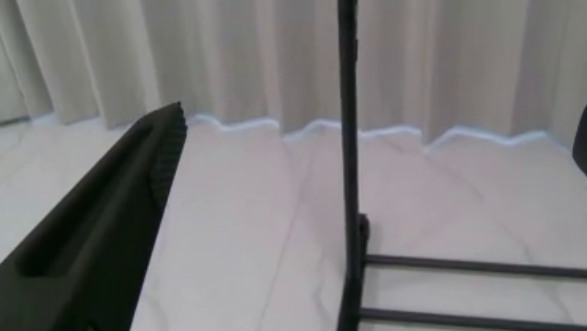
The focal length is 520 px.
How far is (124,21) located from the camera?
1445 millimetres

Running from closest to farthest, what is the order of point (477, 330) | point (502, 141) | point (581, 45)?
point (477, 330) → point (581, 45) → point (502, 141)

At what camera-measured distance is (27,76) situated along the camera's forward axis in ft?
5.173

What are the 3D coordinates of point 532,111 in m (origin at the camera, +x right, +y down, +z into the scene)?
(0.672, -0.149, 1.387)

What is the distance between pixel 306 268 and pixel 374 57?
618mm

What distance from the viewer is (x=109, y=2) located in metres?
1.412

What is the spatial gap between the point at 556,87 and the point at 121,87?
1.237 metres

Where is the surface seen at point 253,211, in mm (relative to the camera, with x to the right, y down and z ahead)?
(-89, 108, 1243)

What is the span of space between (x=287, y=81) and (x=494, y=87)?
0.574m

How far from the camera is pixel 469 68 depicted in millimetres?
1363

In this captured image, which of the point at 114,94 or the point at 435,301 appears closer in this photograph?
the point at 435,301

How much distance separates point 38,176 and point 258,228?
0.636m

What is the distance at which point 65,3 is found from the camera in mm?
1433

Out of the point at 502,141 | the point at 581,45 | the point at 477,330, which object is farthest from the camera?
the point at 502,141

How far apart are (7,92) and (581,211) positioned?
1631 millimetres

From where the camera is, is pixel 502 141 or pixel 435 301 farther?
pixel 502 141

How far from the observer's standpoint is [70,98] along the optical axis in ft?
5.229

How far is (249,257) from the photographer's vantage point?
1.119m

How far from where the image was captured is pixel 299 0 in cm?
134.1

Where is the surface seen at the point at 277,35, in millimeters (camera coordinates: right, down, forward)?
(-39, -345, 1365)

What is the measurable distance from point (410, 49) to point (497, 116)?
1.039ft

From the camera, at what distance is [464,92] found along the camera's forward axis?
4.608 feet

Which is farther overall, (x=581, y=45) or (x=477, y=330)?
(x=581, y=45)
